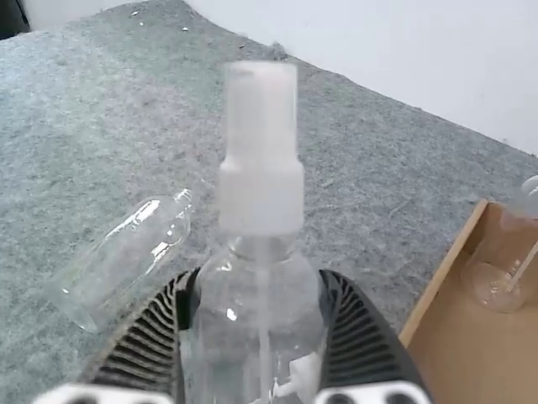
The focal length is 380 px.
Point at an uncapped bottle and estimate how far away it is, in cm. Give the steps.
Location: (127, 257)
Endpoints: (66, 314), (190, 190)
Apparent size = sqrt((190 - 66)^2 + (314 - 190)^2) = 175 px
True size: about 12.6 cm
Distance from the camera = focal length * true size / apparent size = 380 * 12.6 / 175 = 27.4 cm
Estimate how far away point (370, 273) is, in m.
0.273
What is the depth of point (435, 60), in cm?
40.3
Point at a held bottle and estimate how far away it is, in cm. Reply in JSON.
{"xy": [228, 316], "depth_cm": 10.9}
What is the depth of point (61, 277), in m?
0.254
